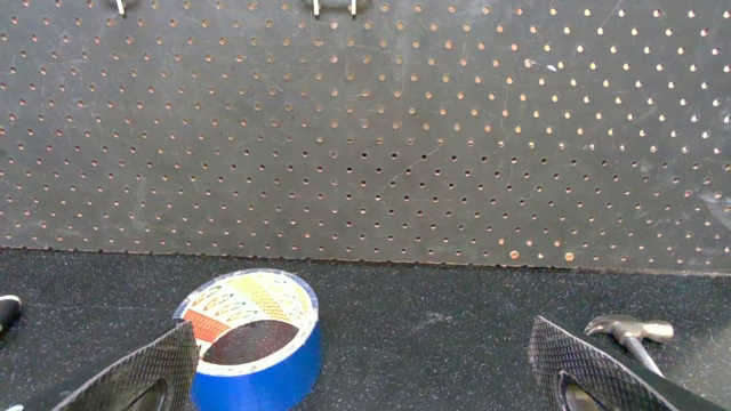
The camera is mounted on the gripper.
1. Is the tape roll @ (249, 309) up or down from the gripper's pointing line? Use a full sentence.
In the tool frame, the vertical direction toward the tape roll @ (249, 309) is down.
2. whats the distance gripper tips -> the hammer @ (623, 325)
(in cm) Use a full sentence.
Distance from the claw tips to the hammer @ (623, 325) is estimated at 26.4 cm.
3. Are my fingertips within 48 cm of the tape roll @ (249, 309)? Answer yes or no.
yes
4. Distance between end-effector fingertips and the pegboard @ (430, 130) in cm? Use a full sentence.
The distance separating the pegboard @ (430, 130) from the fingertips is 24.4 cm.
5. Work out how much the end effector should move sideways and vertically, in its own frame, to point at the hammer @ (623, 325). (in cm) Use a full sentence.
In the gripper's own frame, pointing the fingers straight at the hammer @ (623, 325) calls for a shift of 18.8 cm right and 13.1 cm down.
